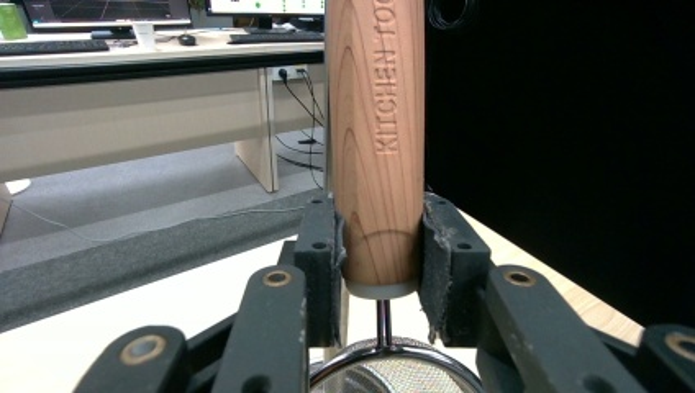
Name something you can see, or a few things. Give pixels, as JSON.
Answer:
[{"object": "mesh bowl", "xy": [394, 377]}]

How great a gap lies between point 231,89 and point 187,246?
72.6 centimetres

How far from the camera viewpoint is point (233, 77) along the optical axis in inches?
61.77

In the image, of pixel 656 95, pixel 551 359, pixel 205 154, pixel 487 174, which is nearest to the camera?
pixel 551 359

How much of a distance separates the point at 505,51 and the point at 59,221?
197.5 cm

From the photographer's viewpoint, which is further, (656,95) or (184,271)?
(184,271)

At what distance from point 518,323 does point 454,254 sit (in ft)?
0.068

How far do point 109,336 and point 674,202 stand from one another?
108.2 centimetres

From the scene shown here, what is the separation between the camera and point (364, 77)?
0.088 meters

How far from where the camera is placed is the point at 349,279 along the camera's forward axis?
0.100 m

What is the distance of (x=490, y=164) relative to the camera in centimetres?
117.3

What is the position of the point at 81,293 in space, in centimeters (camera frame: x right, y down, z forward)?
(-98.5, 35.9, 130.3)

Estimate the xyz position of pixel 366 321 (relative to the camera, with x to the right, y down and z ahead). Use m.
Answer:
(0.024, 0.159, 0.451)

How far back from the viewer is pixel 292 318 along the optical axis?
0.061 metres

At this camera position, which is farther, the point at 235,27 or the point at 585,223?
the point at 235,27

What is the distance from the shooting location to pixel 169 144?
155.0 centimetres

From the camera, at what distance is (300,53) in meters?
1.443

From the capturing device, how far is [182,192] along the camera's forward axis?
75.55 inches
